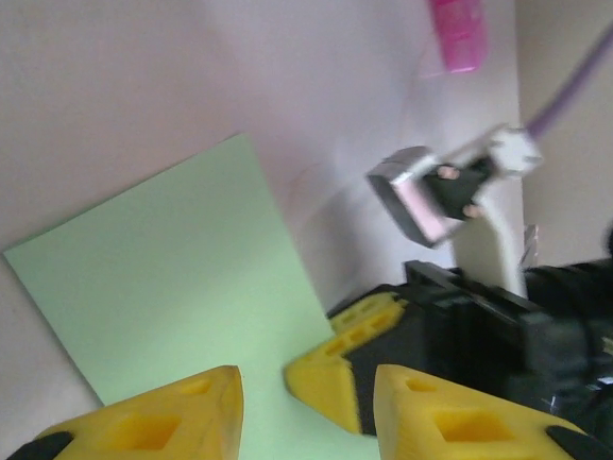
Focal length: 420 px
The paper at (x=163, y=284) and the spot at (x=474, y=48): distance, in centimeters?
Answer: 29 centimeters
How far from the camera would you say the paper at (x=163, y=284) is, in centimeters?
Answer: 15 centimeters
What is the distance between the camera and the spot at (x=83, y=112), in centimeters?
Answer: 13 centimeters
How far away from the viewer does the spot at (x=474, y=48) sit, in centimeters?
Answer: 32 centimeters
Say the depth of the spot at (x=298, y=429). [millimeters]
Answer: 208 millimeters
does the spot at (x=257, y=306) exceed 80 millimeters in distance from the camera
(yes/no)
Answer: yes
